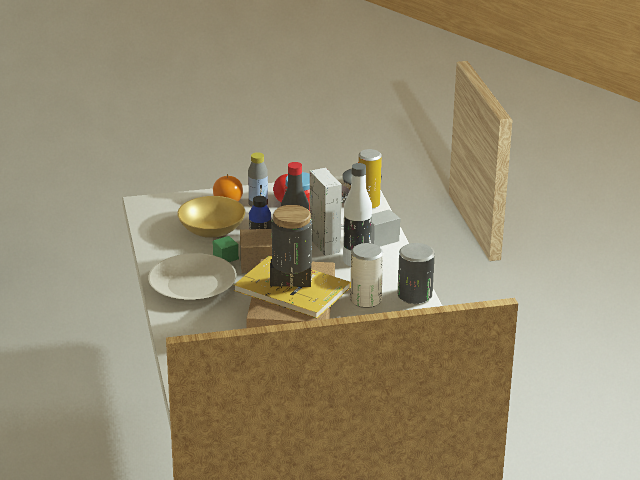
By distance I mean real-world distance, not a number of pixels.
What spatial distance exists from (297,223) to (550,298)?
1821 millimetres

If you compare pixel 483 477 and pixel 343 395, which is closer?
pixel 343 395

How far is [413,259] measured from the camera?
119.57 inches

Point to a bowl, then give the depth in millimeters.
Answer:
(211,215), 3390 millimeters

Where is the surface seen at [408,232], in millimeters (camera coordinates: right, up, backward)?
(293, 25, -4906)

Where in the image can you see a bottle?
(356, 213)

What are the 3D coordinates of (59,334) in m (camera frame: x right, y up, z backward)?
(-0.768, -0.278, -4.371)

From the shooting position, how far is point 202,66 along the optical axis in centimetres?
606.4

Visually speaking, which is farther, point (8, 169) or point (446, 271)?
point (8, 169)

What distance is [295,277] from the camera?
3009 millimetres

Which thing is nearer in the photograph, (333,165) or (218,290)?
(218,290)

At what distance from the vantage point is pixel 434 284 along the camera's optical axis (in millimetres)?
4627

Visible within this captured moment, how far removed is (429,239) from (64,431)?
1468mm

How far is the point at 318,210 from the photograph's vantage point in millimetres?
3237

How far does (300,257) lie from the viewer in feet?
9.701

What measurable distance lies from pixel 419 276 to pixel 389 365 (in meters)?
0.449

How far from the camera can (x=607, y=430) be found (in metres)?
3.994

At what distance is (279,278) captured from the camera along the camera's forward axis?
301.1 centimetres

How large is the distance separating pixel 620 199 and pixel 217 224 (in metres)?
2.161
